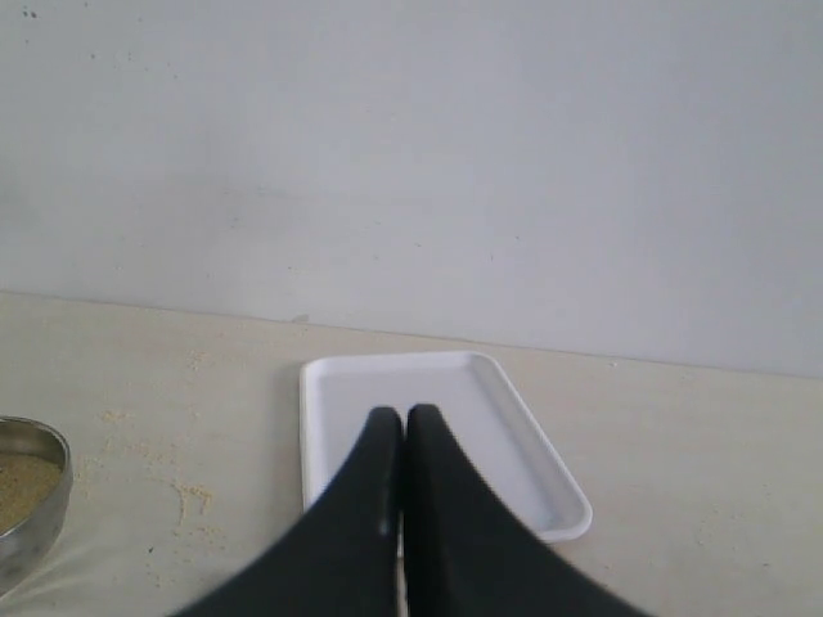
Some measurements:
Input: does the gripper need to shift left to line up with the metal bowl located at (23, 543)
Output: Yep
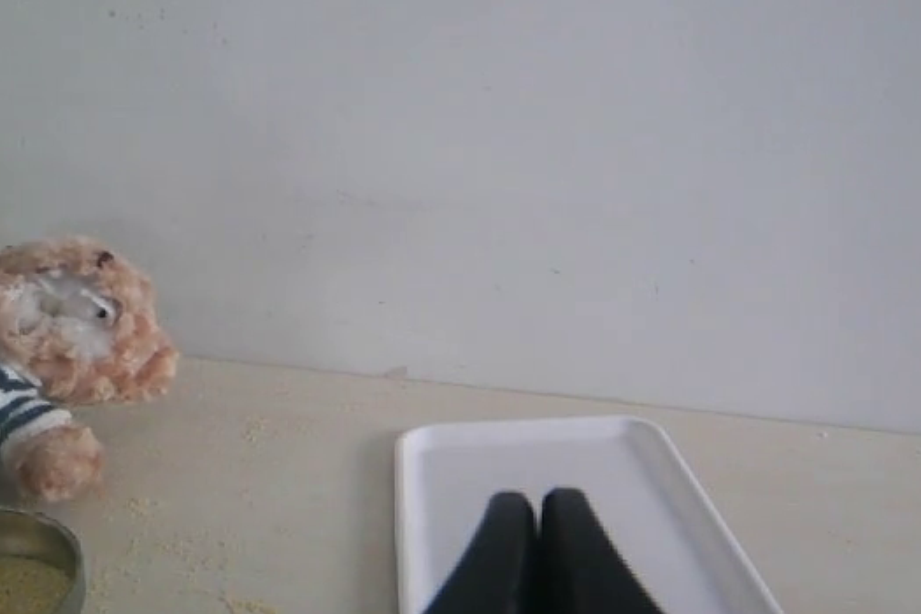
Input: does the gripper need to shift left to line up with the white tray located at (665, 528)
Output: Nope
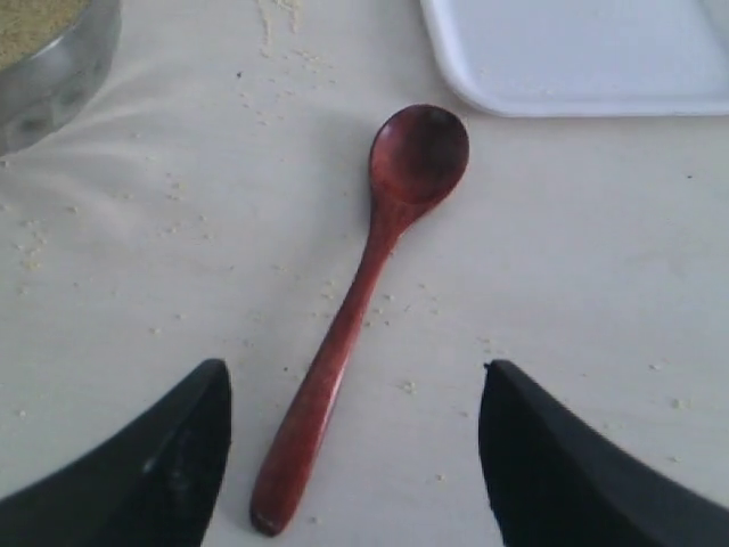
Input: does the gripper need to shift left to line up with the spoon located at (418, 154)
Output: Nope
